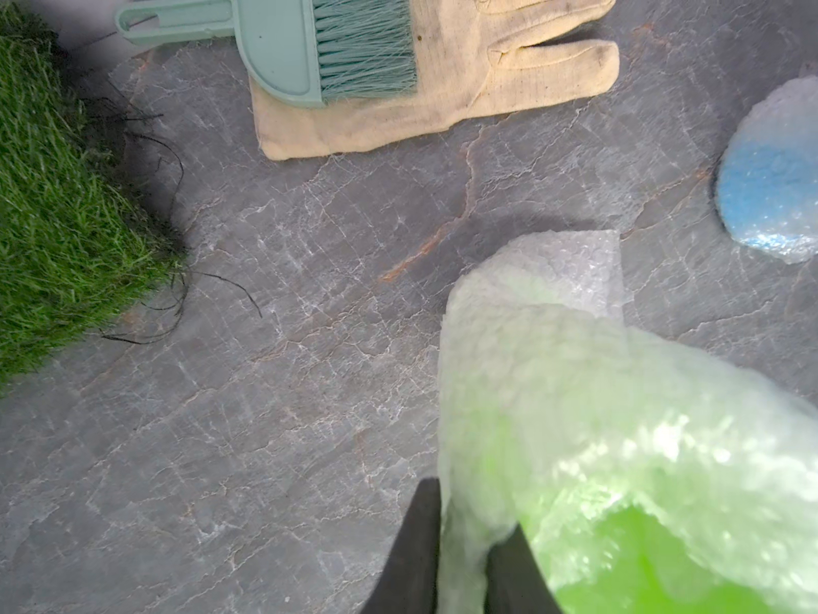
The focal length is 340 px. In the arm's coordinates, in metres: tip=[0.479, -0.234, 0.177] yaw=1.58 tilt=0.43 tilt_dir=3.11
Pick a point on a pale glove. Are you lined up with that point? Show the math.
Pale glove: at (483, 71)
Spot straight below the gripper: (451, 497)
Gap right in the image ≈ 0.025 m
Gap up in the image ≈ 0.188 m
Image right, in the arm's axes = (cos(yaw), sin(yaw)) = (cos(1.58), sin(1.58)) = (-0.009, 1.000)
Image up, in the arm's axes = (-sin(yaw), cos(yaw)) = (-1.000, -0.009)
Move = gap right · image right + gap up · image up = 0.025 · (-0.009, 1.000) + 0.188 · (-1.000, -0.009) = (-0.188, 0.023) m
Target = tip + move = (0.479, -0.234) + (-0.188, 0.023) = (0.291, -0.211) m
Distance to move = √((-0.188)² + 0.023²) = 0.189 m
Lined up (within 0.02 m)? 0.189 ≥ 0.02, so no
